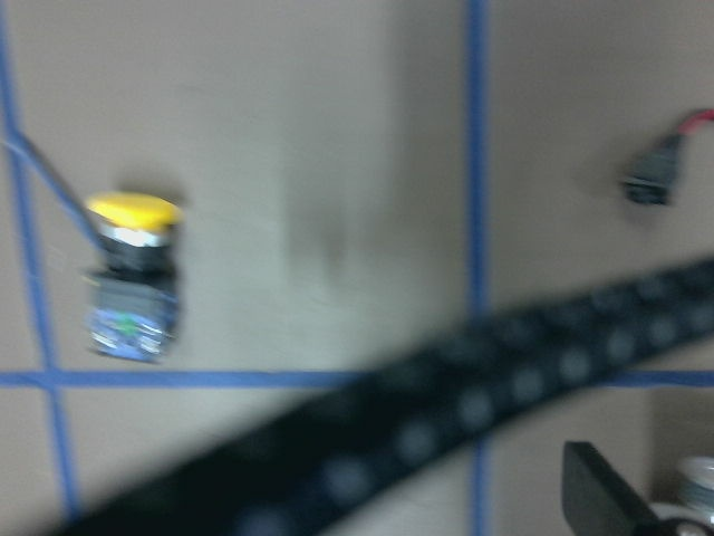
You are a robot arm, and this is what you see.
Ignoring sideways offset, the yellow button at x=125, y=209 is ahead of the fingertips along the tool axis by 97 millimeters.
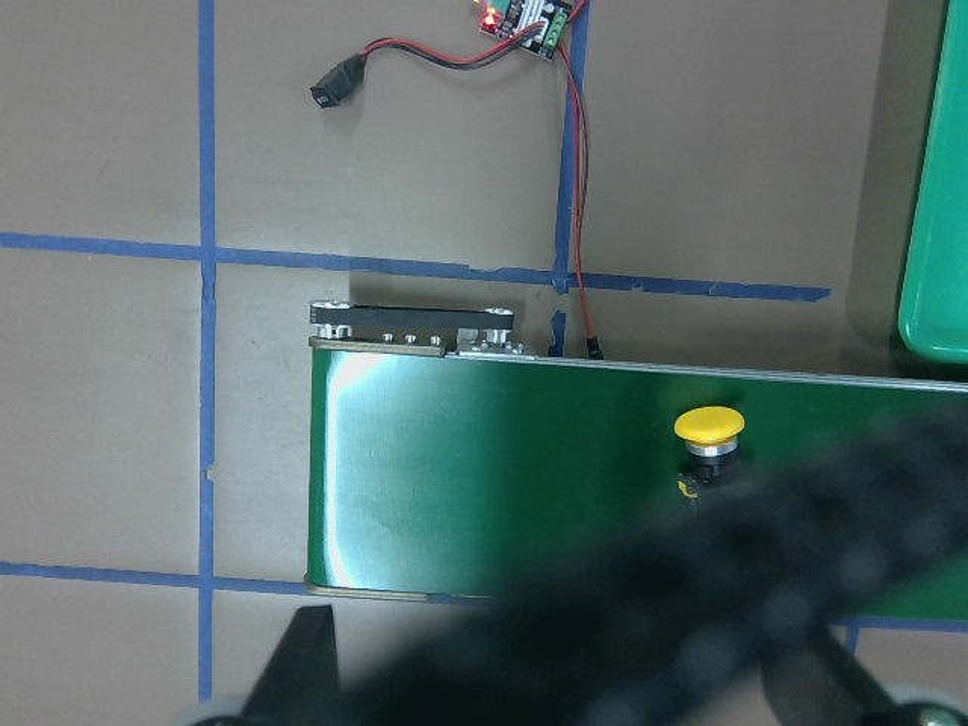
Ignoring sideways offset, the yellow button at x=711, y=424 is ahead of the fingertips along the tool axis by 254 millimeters.
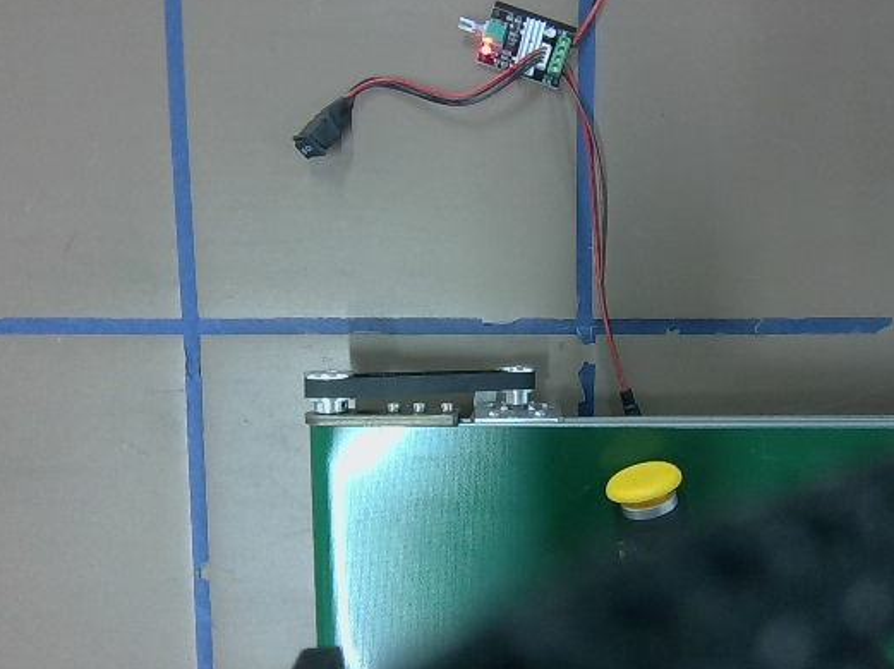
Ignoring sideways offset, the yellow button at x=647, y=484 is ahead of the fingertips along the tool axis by 252 millimeters.
